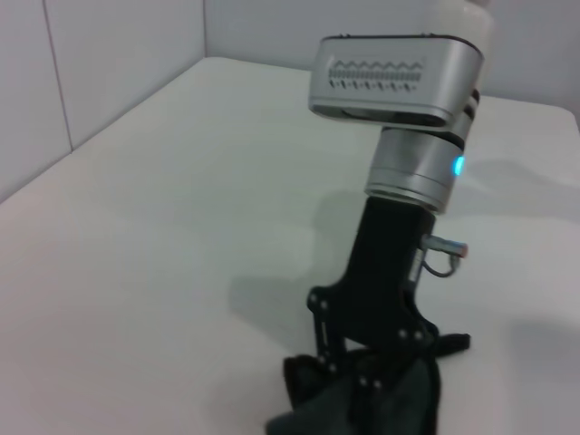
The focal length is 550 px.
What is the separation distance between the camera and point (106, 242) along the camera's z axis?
521 millimetres

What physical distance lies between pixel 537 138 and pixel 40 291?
650 mm

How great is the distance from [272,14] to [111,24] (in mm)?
295

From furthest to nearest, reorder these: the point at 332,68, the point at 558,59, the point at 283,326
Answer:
the point at 558,59 → the point at 283,326 → the point at 332,68

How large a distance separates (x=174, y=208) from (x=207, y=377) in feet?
0.726

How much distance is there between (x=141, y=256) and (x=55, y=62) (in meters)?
0.246

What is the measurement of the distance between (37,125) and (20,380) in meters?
0.302

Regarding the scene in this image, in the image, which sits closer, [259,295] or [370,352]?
[370,352]

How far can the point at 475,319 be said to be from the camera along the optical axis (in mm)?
466

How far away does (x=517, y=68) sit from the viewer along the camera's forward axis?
842 mm

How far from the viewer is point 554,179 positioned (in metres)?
0.672

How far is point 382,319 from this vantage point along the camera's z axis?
1.099ft

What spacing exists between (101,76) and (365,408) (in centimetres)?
53.5

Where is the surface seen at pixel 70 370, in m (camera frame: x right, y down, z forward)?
(-0.153, 0.108, 0.399)

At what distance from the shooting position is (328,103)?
1.079 feet

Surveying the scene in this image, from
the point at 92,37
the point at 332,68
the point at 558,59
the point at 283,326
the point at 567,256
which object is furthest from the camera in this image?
the point at 558,59

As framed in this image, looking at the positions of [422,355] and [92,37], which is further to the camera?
[92,37]

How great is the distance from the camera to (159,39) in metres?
0.788

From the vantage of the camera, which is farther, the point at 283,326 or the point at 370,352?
the point at 283,326

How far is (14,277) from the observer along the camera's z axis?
475 millimetres

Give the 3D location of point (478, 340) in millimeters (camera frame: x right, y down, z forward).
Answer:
(156, 97, 447)

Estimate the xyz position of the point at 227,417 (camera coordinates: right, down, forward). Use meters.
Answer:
(-0.039, 0.133, 0.375)

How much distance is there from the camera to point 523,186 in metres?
0.655
